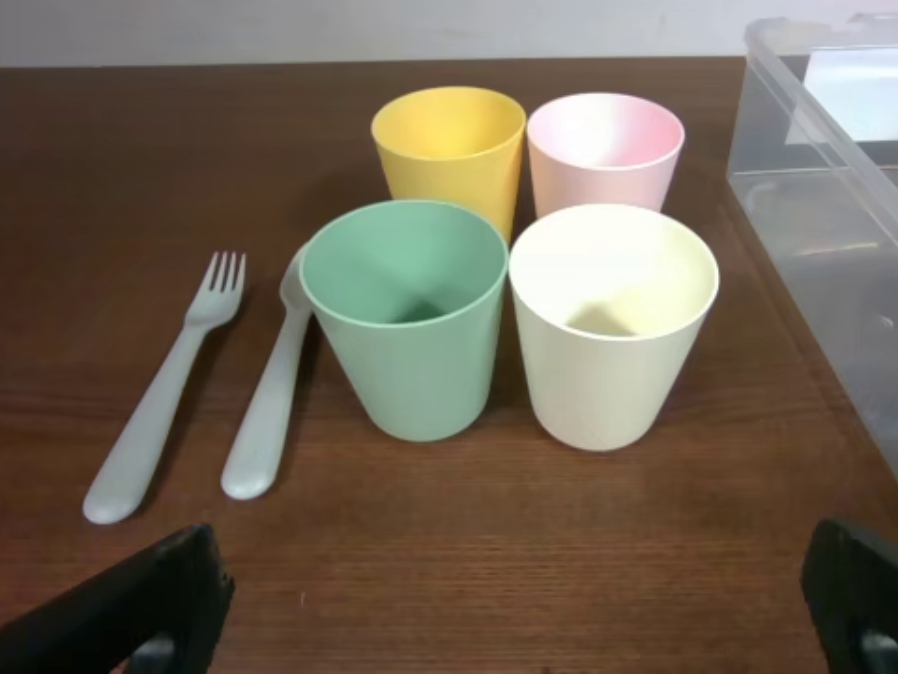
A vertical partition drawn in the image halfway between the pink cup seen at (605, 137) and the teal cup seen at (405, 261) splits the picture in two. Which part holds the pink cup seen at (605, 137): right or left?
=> Right
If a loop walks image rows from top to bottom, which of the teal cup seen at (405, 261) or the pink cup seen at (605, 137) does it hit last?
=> The teal cup
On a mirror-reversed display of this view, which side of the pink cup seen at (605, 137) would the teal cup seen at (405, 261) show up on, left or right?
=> Right
